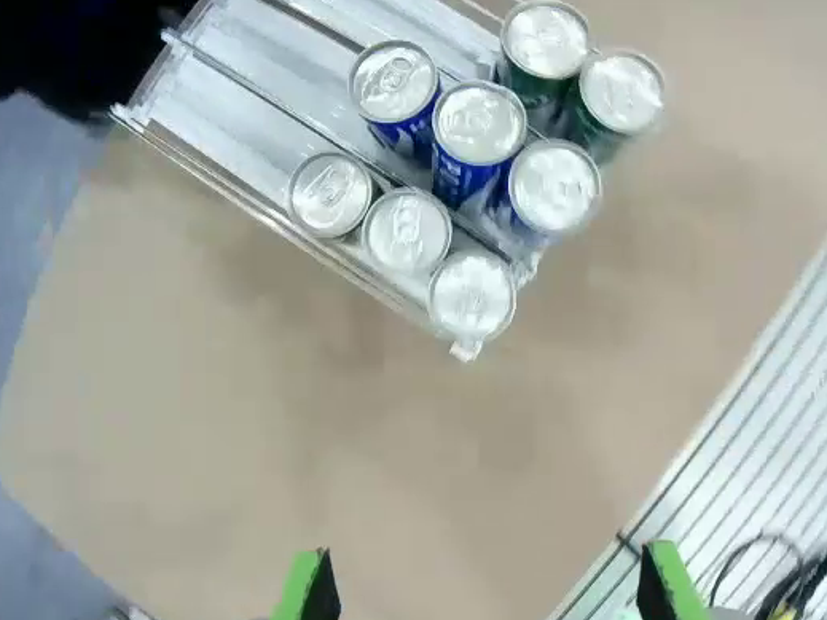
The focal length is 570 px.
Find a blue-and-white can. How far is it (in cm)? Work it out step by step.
Pixel: (547, 198)
Edge pixels: (510, 170), (590, 218)
Size in pixels = sqrt((590 - 510)^2 + (218 - 170)^2) = 93 px
Real size: about 5.1 cm
Distance = focal length * real size / size in pixels = 570 * 5.1 / 93 = 31.3 cm
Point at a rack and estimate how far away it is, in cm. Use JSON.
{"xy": [243, 98], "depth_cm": 40.8}
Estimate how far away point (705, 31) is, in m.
0.412
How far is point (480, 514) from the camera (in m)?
0.487
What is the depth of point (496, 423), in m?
0.472
